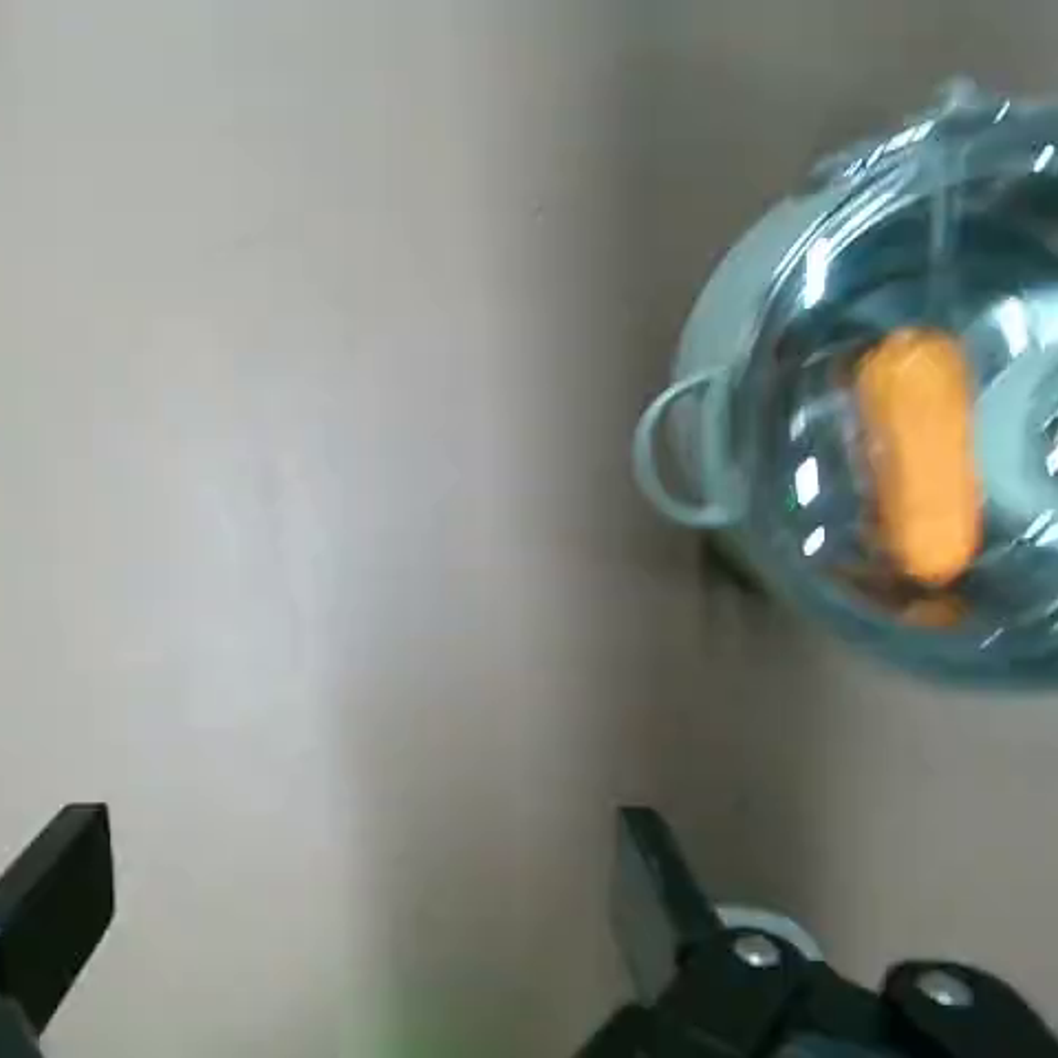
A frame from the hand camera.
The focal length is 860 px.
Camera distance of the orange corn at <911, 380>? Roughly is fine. 38 centimeters
